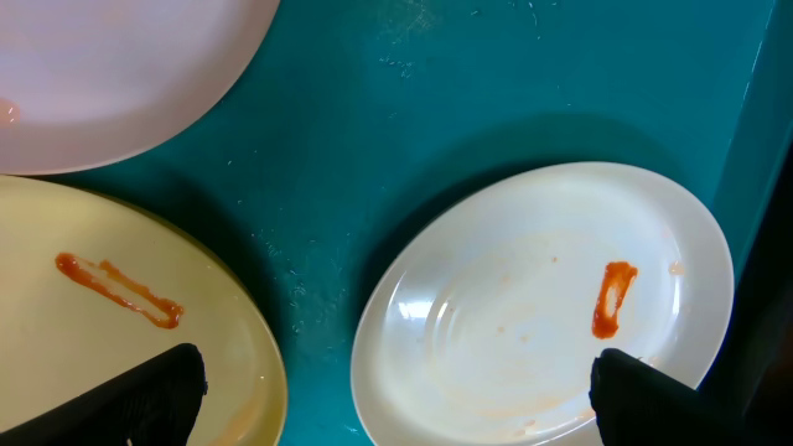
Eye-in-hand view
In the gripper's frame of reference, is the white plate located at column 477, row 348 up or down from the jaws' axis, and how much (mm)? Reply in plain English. The gripper should go 73mm down.
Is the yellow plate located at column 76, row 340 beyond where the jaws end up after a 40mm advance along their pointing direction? yes
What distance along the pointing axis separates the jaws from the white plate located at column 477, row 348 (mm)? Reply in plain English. It's 84mm.
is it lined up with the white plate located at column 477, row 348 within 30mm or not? no
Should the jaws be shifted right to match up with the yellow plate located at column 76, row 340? no
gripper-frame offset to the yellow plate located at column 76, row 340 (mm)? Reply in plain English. Go 137mm left, 47mm down and 60mm forward.
